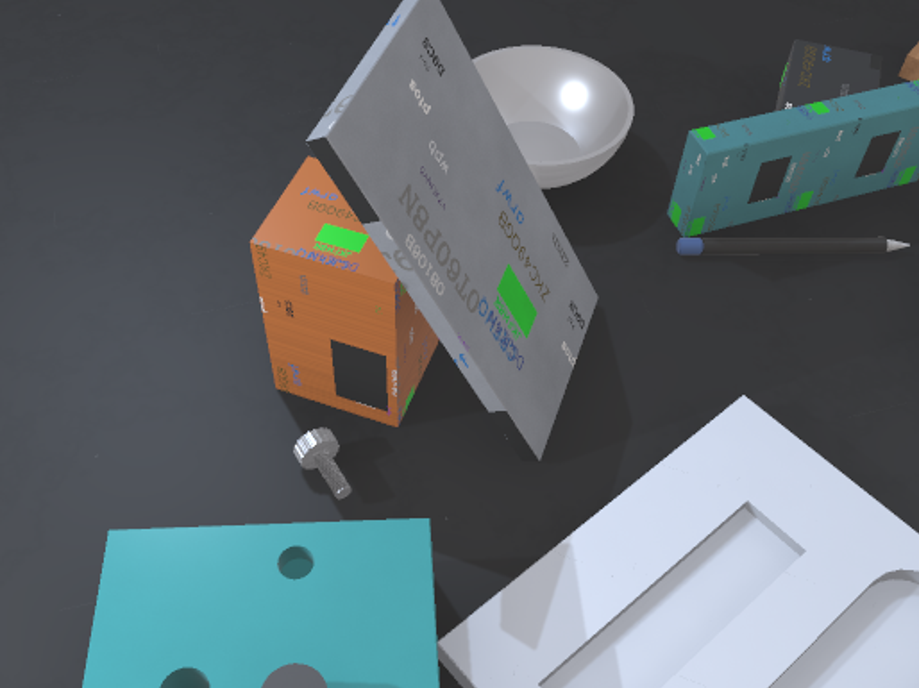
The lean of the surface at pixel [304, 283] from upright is 0°.
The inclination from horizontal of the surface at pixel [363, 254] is 0°.
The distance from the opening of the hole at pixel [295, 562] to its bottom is 1.0 cm.
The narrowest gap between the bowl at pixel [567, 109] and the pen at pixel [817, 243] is 5.8 cm.
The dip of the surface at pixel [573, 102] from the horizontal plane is 53°.
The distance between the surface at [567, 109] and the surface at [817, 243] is 16.3 cm.
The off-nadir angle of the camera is 39°.
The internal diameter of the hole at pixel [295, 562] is 1.4 cm.
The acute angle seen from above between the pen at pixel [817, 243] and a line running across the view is 2°.
